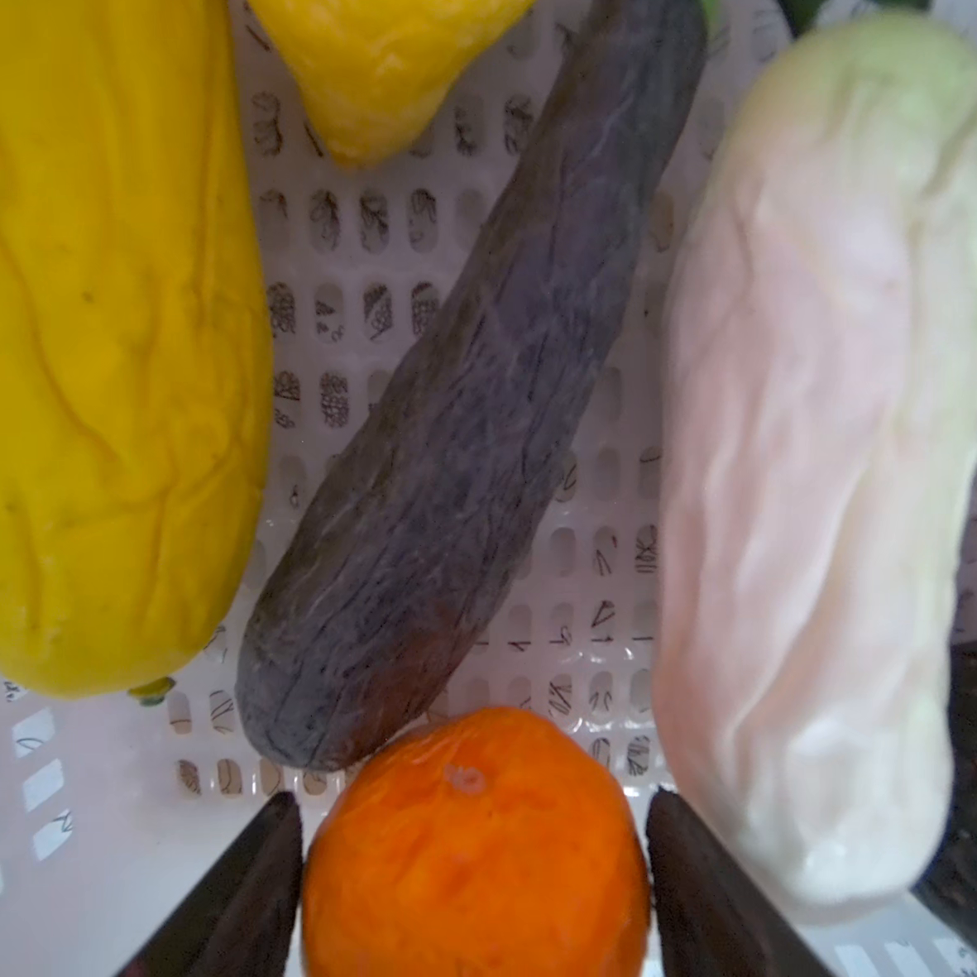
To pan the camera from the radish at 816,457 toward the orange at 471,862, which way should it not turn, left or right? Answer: right
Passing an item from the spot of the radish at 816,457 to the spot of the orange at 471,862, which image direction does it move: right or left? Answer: left
